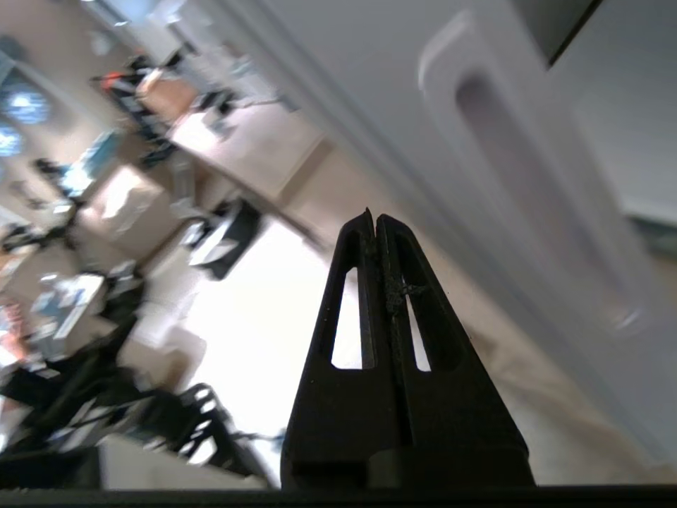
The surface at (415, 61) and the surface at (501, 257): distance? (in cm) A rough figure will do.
That's roughly 7 centimetres.
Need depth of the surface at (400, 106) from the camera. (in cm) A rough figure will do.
Roughly 12 centimetres.
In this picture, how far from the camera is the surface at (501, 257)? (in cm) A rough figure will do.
15 centimetres.
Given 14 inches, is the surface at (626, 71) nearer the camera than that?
Nope
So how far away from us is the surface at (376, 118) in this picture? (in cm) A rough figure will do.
About 12 centimetres.
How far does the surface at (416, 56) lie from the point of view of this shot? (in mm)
Estimated at 111 millimetres.
